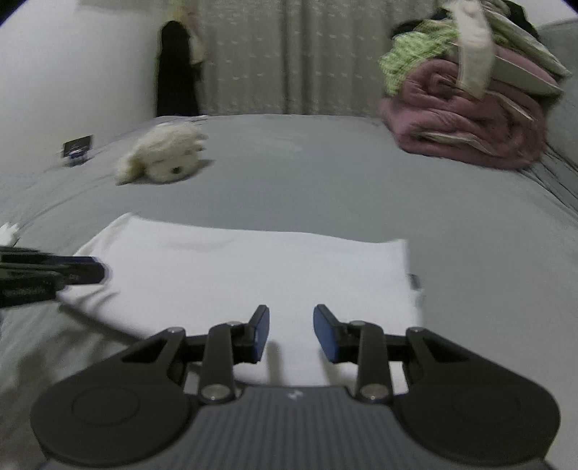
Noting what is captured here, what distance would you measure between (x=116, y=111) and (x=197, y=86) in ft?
2.948

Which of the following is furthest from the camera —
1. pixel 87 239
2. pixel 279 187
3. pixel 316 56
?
pixel 316 56

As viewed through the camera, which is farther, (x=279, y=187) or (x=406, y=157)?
(x=406, y=157)

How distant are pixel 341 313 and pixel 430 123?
67.7 cm

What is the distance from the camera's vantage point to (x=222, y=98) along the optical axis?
7.097ft

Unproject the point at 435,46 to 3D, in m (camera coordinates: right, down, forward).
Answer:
(0.426, -0.612, 0.553)

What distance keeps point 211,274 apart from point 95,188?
1.697ft

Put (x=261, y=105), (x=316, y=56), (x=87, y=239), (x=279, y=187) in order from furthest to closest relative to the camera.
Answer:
(x=261, y=105), (x=316, y=56), (x=279, y=187), (x=87, y=239)

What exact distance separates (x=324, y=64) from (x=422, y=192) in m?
2.013

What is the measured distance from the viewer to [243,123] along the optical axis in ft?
3.524

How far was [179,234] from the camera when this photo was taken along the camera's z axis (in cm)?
30.0

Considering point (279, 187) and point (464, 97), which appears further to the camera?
point (464, 97)

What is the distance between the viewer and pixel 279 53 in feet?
6.064

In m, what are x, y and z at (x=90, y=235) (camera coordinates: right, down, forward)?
(-0.330, -0.022, 0.340)

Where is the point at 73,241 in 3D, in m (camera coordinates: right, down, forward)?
(-0.358, -0.012, 0.325)

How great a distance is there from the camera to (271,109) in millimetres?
2155

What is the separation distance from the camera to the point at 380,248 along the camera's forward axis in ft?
0.849

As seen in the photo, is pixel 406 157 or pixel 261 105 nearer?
pixel 406 157

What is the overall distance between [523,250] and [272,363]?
1.221 ft

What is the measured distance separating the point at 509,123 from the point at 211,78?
241.7 centimetres

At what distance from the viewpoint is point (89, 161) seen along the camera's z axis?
2.612ft

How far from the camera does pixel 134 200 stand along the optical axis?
1.429 feet

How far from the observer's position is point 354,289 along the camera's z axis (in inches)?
8.68
